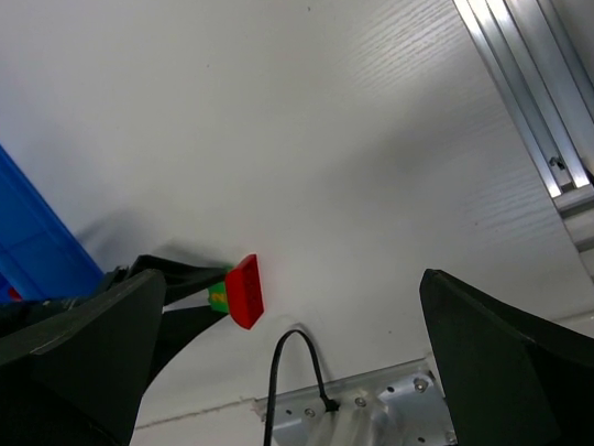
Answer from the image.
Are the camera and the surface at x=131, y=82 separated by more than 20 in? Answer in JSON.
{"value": false}
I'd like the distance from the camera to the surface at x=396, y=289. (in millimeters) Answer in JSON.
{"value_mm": 367}
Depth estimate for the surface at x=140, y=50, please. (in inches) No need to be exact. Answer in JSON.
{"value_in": 15}
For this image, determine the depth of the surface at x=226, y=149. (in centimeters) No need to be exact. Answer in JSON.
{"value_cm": 37}
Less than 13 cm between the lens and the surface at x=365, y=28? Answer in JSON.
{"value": false}
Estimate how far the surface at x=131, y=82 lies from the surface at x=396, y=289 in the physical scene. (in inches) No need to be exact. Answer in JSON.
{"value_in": 12}
